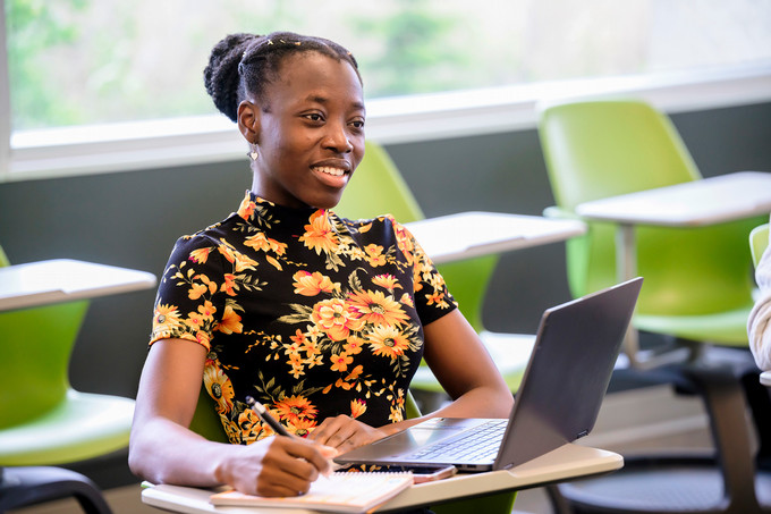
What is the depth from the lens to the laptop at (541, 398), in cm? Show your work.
Opposite edges: (372, 465), (642, 278)
Actual size across the view ≈ 41.3 cm
Size in the image = √((642 − 372)² + (465 − 278)²) = 328 px
Focal length ≈ 2160 px
Depth = focal length × actual size ÷ size in the image = 2160 × 41.3 ÷ 328 = 272.0 cm
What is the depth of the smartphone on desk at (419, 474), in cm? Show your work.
Opposite edges: (391, 472), (456, 468)
Actual size across the view ≈ 8.0 cm
Size in the image = √((456 − 391)² + (472 − 468)²) = 65 px
Depth = focal length × actual size ÷ size in the image = 2160 × 8.0 ÷ 65 = 265.8 cm
